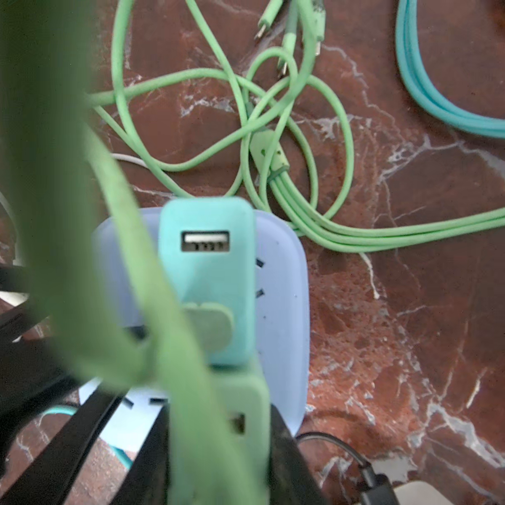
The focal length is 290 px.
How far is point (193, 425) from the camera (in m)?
0.069
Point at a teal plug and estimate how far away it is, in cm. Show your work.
Location: (206, 235)
Opposite edges: (170, 281), (255, 281)
Span in pixels = 255 - 170 = 85 px
True span ≈ 2.1 cm
Depth = focal length · true span / span in pixels = 290 · 2.1 / 85 = 7.2 cm
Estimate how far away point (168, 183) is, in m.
0.154
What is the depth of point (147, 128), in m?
0.159
